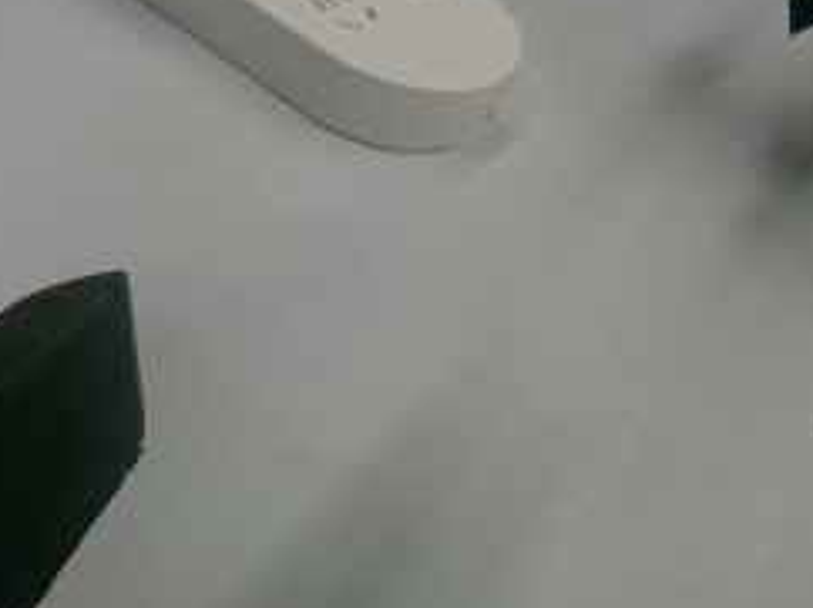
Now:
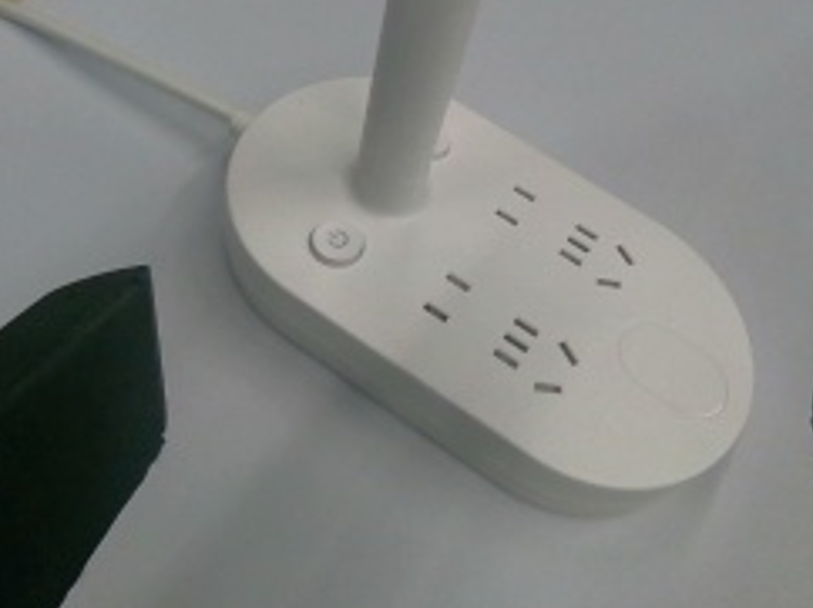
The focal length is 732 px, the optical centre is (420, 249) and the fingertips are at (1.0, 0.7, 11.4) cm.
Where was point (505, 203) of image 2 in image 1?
out of view
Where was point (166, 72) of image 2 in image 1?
out of view
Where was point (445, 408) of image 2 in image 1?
[265, 27]
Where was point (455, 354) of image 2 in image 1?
out of view
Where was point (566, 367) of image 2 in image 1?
[366, 19]
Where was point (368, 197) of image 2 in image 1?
out of view
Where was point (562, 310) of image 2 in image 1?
out of view
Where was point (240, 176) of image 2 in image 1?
out of view
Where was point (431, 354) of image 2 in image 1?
out of view
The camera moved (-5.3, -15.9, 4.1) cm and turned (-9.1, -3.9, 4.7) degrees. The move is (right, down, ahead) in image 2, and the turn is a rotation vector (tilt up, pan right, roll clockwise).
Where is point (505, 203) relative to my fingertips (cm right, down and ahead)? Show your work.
In image 1: out of view, so can't triangulate
Depth by eye ≈ 24.0 cm
Right of the camera = (x − centre x) × depth ÷ focal length = (505 − 420) × 24.0 ÷ 732 = 2.8 cm
Down from the camera = (y − centre y) × depth ÷ focal length = (203 − 249) × 24.0 ÷ 732 = -1.5 cm
Offset = (right, down, depth) − fingertips = (2.8, -1.5, 24.0) − (1.0, 0.7, 11.4) = (1.8, -2.2, 12.6) cm
Between the fingers? no
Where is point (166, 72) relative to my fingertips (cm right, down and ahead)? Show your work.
In image 1: out of view, so can't triangulate
Depth by eye ≈ 26.6 cm
Right of the camera = (x − centre x) × depth ÷ focal length = (166 − 420) × 26.6 ÷ 732 = -9.2 cm
Down from the camera = (y − centre y) × depth ÷ focal length = (72 − 249) × 26.6 ÷ 732 = -6.4 cm
Offset = (right, down, depth) − fingertips = (-9.2, -6.4, 26.6) − (1.0, 0.7, 11.4) = (-10.2, -7.1, 15.2) cm
Between the fingers? no
